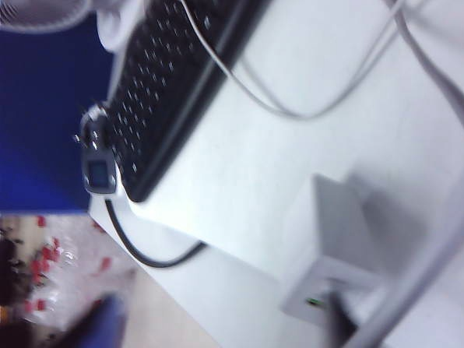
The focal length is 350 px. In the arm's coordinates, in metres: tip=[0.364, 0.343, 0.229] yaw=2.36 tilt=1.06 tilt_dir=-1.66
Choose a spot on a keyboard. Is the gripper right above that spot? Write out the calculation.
Keyboard: at (170, 79)
Where the gripper would land: (434, 268)
Gap right in the picture: about -0.224 m
Gap up in the picture: about 0.159 m
Picture right, in the arm's axes = (cos(yaw), sin(yaw)) = (cos(2.36), sin(2.36)) = (-0.710, 0.704)
Picture up, in the arm's axes = (-sin(yaw), cos(yaw)) = (-0.704, -0.710)
Move = gap right * picture right + gap up * picture up = -0.224 * (-0.710, 0.704) + 0.159 * (-0.704, -0.710) = (0.047, -0.271) m
Goal = tip + move = (0.364, 0.343) + (0.047, -0.271) = (0.411, 0.072) m
Length of the move = sqrt(0.047^2 + (-0.271)^2) = 0.275 m
Lined up (within 0.02 m)? 0.275 >= 0.02, so no
